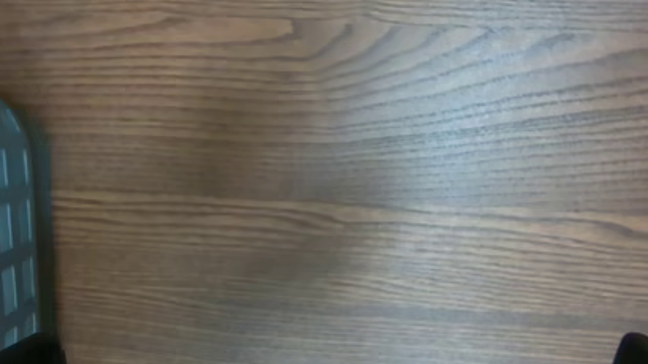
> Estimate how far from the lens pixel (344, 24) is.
It's roughly 0.352 m from the lens.
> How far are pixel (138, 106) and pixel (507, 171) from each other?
Close to 0.262 m.
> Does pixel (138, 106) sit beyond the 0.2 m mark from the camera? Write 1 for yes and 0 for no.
1
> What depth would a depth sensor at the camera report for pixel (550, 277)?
I'd estimate 0.358 m.
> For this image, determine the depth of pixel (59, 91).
Pixel (59, 91) sits about 0.367 m away.
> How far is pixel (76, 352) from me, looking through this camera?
Its depth is about 0.383 m.
